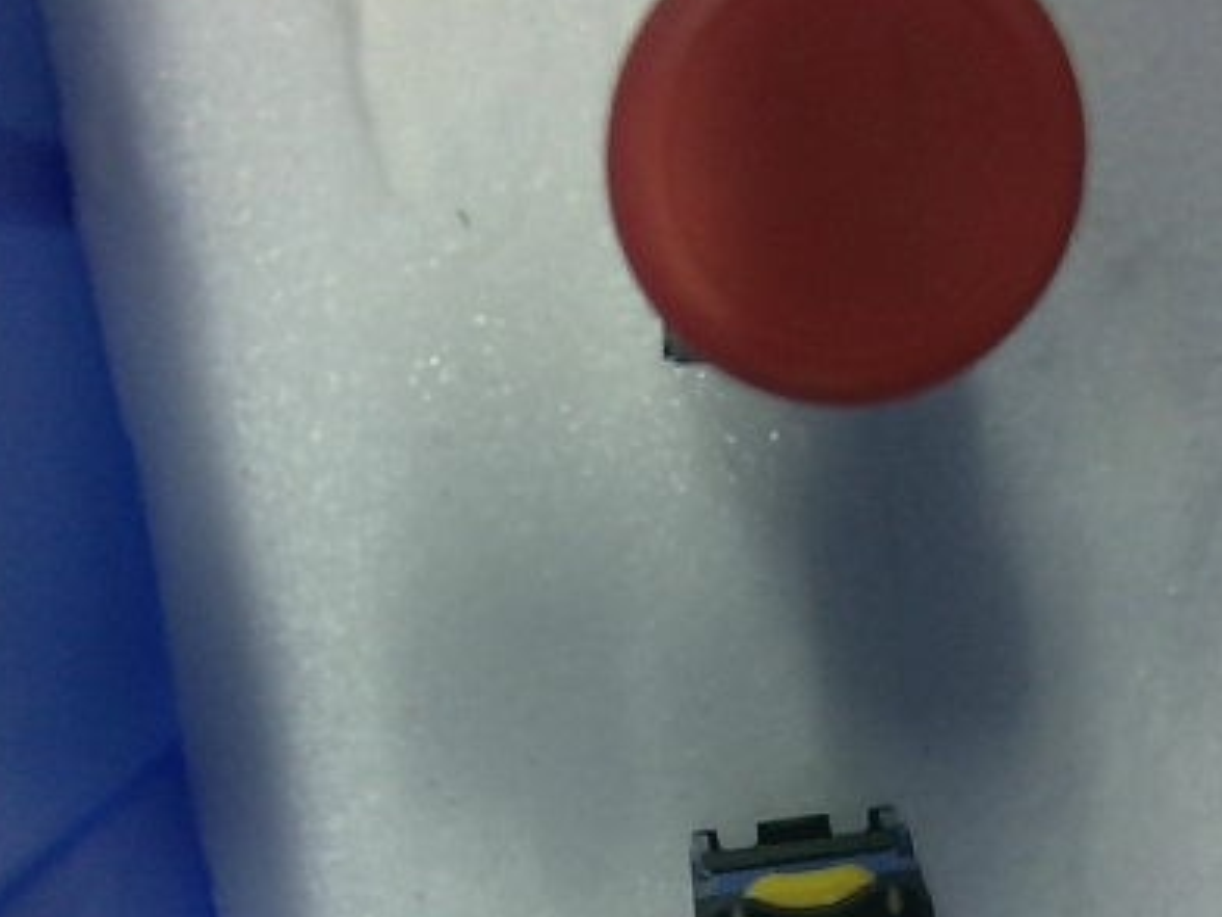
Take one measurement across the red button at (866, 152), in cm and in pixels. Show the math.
Physical size ≈ 3.8 cm
Endpoints: (609, 152), (1083, 152)
Size in the image = 1083 - 609 = 474 px
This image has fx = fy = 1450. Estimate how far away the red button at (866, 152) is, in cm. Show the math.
Depth = focal length * physical size / size in the image = 1450 * 3.8 / 474 = 11.6 cm
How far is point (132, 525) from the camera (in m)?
0.195
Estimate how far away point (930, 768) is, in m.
0.205
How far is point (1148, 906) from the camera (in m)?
0.210
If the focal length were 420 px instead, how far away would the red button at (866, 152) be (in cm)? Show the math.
Depth = focal length * physical size / size in the image = 420 * 3.8 / 474 = 3.4 cm
